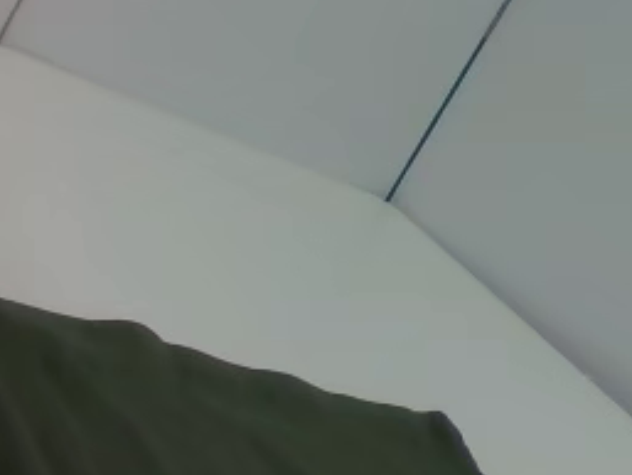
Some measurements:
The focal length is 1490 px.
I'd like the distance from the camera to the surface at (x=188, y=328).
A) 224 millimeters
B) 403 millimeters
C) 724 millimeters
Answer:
C
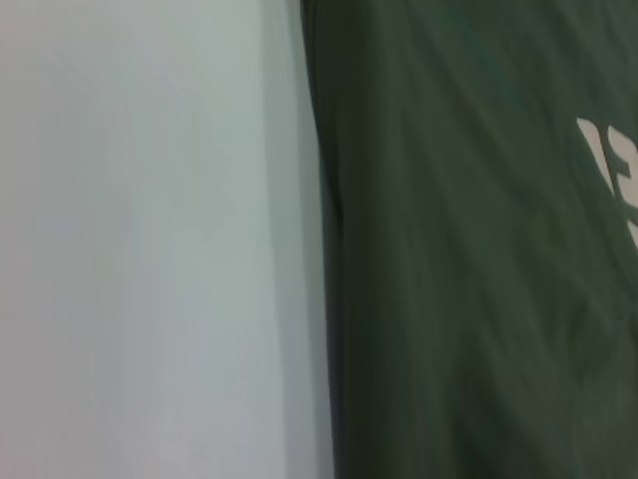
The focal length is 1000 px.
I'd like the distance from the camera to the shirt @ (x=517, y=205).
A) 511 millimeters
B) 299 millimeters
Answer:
B
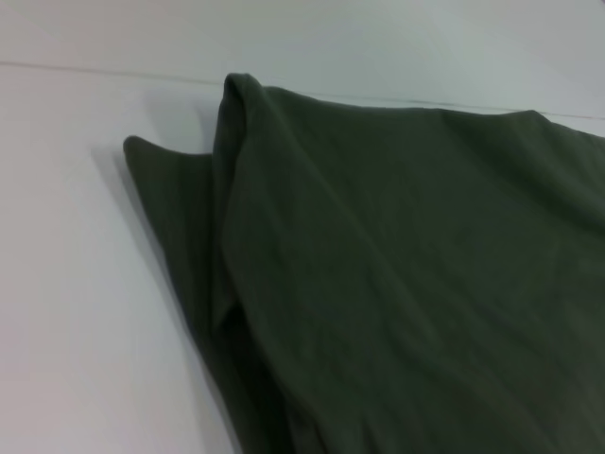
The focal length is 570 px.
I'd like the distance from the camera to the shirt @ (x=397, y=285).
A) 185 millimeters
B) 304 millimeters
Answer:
B
